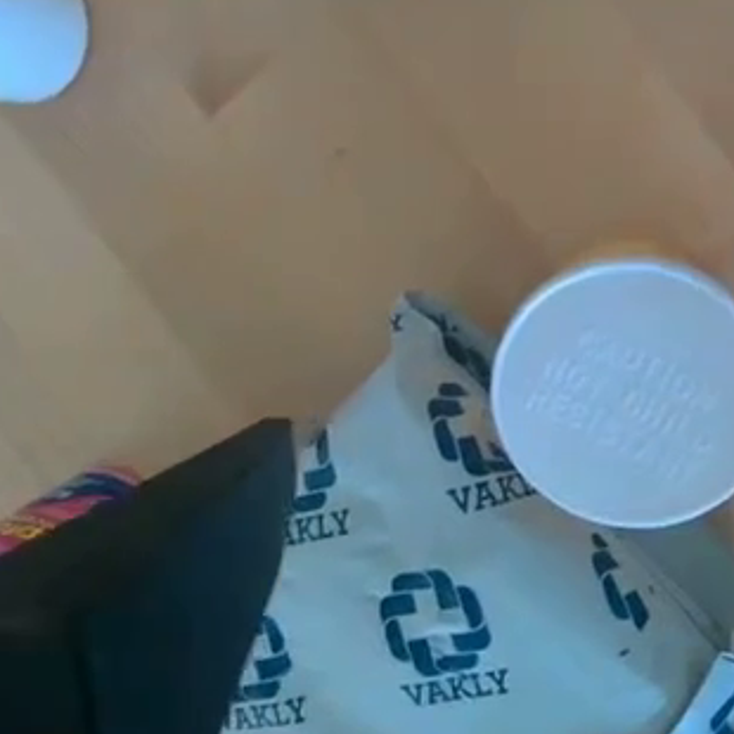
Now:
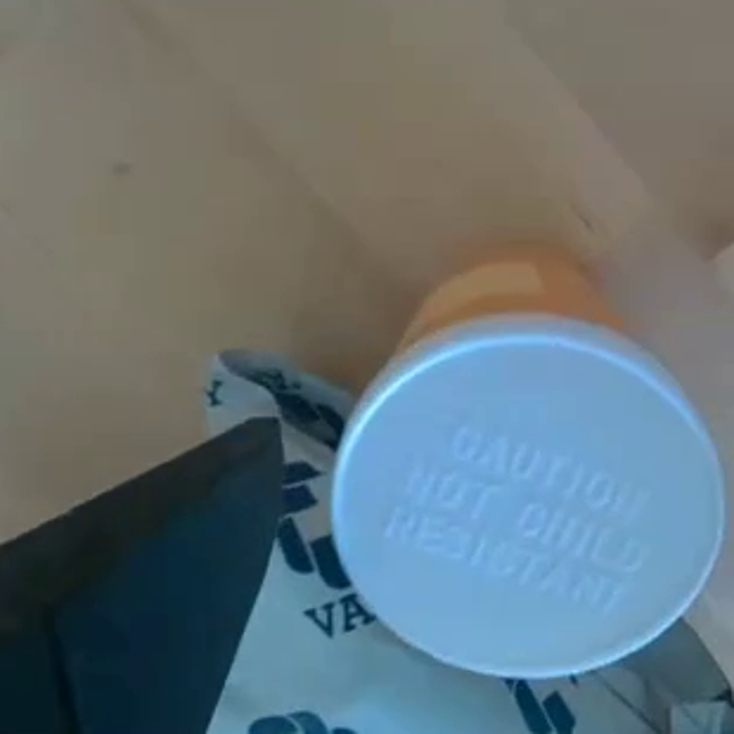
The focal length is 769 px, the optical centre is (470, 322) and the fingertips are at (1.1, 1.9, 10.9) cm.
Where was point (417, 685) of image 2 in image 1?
[524, 555]
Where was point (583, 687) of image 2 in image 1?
[657, 593]
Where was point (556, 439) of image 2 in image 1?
[656, 345]
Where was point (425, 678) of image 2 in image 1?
[530, 549]
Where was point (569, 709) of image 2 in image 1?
[644, 605]
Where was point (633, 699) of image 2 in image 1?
[696, 616]
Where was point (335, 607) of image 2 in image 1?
[471, 489]
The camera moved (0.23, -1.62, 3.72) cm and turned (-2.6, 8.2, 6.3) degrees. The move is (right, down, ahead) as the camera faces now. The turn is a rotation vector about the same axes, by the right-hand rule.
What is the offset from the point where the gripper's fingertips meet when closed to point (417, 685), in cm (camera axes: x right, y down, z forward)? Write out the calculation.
Match in image 1: (524, 555)
Lens distortion: small
Without the rotation = (524, 555) rotated by (2.6, -8.2, -6.3) degrees = (437, 516)
Parallax in y = 516 - 685 = -169 px
Pixels from centre = 516 - 322 = 194 px
Depth = (focal length * move down - pixels from centre * move ahead) / parallax = (769 * (-1.62) - 194 * 3.72) / (-169) = (-1245.78 - 721.68) / (-169) = -1967.46 / (-169) = 11.6 cm
Right of the camera = (x - centre x) * depth / focal length = (417 - 470) * 11.6 / 769 = -0.8 cm
Down from the camera = (y - centre y) * depth / focal length = (685 - 322) * 11.6 / 769 = 5.5 cm
Offset = (right, down, depth) - fingertips = (-0.8, 5.5, 11.6) - (1.1, 1.9, 10.9) = (-1.9, 3.6, 0.7) cm
Between the fingers? no
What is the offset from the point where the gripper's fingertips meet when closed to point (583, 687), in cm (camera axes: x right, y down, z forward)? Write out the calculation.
Match in image 1: (657, 593)
Lens distortion: small
Without the rotation = (657, 593) rotated by (2.6, -8.2, -6.3) degrees = (567, 533)
Parallax in y = 533 - 687 = -154 px
Pixels from centre = 533 - 322 = 211 px
Depth = (focal length * move down - pixels from centre * move ahead) / parallax = (769 * (-1.62) - 211 * 3.72) / (-154) = (-1245.78 - 784.92) / (-154) = -2030.7 / (-154) = 13.2 cm
Right of the camera = (x - centre x) * depth / focal length = (583 - 470) * 13.2 / 769 = 1.9 cm
Down from the camera = (y - centre y) * depth / focal length = (687 - 322) * 13.2 / 769 = 6.3 cm
Offset = (right, down, depth) - fingertips = (1.9, 6.3, 13.2) - (1.1, 1.9, 10.9) = (0.8, 4.4, 2.3) cm
Between the fingers? no
